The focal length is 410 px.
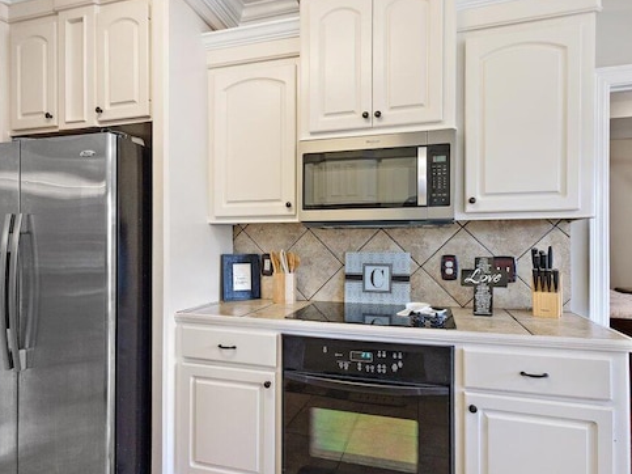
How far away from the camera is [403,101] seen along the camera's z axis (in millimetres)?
1844

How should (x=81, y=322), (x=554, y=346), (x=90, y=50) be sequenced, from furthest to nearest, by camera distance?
(x=90, y=50), (x=81, y=322), (x=554, y=346)

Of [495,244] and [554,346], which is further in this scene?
[495,244]

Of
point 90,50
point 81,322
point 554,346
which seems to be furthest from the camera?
point 90,50

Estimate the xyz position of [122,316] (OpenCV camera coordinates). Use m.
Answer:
(-0.86, 0.35, 1.78)

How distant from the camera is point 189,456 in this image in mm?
1860

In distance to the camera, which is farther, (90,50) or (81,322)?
(90,50)

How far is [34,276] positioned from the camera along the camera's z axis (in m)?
1.79

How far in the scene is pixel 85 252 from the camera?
1.74m

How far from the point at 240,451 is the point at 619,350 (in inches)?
60.5

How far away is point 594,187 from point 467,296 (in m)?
0.75

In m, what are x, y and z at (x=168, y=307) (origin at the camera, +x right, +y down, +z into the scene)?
(-0.69, 0.33, 1.87)

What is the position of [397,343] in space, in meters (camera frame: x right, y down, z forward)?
(0.32, 0.42, 1.60)

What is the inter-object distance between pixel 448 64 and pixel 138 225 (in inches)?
61.3

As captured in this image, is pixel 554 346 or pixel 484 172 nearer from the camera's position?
pixel 554 346

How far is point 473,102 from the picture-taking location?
185cm

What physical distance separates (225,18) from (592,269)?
2392 mm

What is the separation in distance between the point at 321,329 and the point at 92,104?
5.26 feet

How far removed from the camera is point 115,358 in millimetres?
1759

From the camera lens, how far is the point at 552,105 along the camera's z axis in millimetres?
1764

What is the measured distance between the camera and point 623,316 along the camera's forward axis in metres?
3.29

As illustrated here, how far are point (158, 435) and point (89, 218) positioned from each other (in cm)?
104

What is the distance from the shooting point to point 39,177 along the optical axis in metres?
1.80
